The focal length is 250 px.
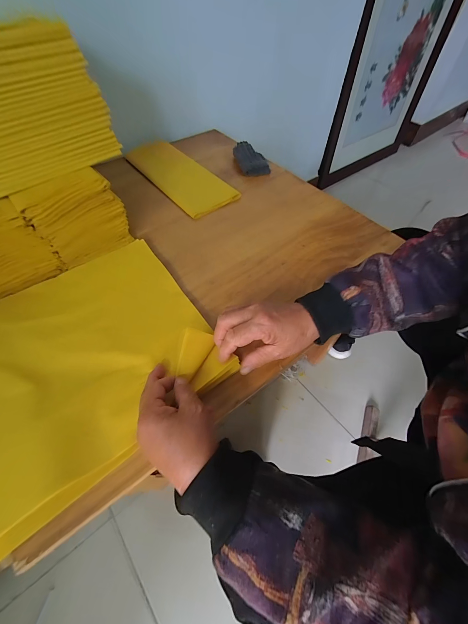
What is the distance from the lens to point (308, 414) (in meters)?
0.744

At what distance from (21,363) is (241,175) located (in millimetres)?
545

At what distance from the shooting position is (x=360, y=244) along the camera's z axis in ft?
1.512

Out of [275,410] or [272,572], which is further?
[275,410]

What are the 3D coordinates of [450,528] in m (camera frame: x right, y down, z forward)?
(0.149, 0.149, 0.177)

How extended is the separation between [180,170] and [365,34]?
975 millimetres

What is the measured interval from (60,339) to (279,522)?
1.056 ft

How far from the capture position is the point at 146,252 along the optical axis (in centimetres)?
42.5

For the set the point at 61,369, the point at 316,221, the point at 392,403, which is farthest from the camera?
the point at 392,403

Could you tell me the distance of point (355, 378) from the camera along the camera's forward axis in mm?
756

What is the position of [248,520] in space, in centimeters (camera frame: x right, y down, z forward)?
(1.1, 15.5, 18.9)

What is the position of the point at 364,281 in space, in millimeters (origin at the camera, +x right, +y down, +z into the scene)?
(151, -35, 294)

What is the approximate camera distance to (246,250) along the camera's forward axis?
445mm

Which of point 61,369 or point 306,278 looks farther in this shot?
point 306,278

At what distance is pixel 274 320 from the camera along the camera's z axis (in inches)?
10.97

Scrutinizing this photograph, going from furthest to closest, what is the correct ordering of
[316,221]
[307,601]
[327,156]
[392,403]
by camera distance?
[327,156] → [392,403] → [316,221] → [307,601]

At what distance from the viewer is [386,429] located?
69.4 cm

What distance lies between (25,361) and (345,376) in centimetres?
75.7

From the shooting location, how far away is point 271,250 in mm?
445

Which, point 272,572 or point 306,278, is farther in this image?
point 306,278

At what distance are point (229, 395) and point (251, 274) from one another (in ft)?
0.658

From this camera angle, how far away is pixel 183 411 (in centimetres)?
24.3

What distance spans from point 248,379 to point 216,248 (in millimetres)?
242
